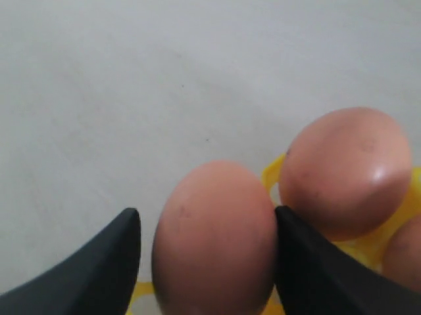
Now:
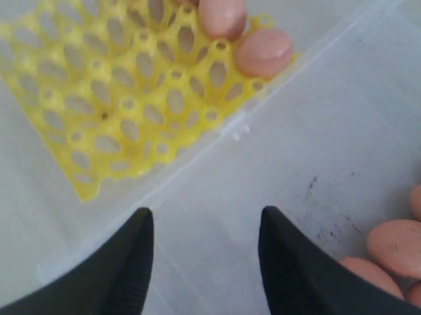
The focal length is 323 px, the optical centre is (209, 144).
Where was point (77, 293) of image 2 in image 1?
on the gripper
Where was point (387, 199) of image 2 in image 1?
out of view
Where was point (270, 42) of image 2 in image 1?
out of view
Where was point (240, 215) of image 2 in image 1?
out of view
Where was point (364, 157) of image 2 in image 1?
out of view
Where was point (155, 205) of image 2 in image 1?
out of view
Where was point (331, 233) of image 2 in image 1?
out of view
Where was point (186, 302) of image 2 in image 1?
out of view
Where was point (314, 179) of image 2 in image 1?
out of view
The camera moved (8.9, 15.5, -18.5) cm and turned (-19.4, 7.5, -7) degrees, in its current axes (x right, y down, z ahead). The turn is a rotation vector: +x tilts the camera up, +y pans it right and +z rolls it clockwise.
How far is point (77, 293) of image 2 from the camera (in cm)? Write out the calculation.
In image 1: it moves with the camera, so can't triangulate
Depth: about 6.7 cm
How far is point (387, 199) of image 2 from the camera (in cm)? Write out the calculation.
In image 1: out of view, so can't triangulate
Depth: about 28.8 cm
